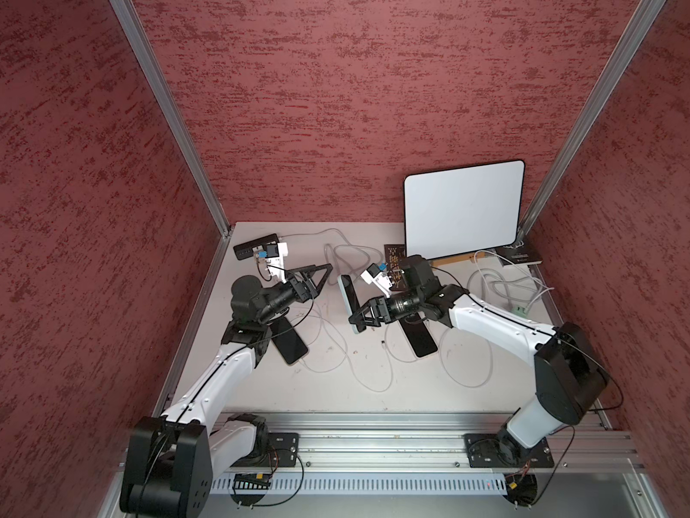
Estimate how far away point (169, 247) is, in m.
0.915
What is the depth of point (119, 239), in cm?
72.8
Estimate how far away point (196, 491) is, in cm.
40.6
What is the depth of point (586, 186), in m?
0.940
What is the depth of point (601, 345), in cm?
87.2
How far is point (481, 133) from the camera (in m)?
0.966
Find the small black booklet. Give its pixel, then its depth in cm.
(522, 252), 115.1 cm
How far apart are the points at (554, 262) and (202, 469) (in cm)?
113.7
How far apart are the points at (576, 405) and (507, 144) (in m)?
0.808
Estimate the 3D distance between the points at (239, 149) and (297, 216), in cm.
32.6
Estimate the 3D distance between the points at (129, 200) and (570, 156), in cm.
126.8
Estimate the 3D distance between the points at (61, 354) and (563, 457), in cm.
108.1
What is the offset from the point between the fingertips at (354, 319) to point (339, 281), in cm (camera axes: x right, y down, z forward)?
-3.7, -9.7, -1.8
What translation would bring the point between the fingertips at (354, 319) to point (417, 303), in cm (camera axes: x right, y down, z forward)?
14.4, -5.1, -6.9
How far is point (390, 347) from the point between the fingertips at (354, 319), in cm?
21.5
